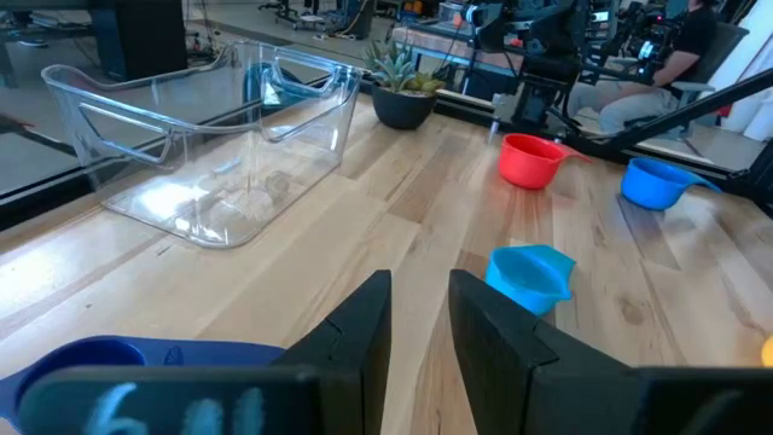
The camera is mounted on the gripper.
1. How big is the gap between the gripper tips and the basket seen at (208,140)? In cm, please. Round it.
21
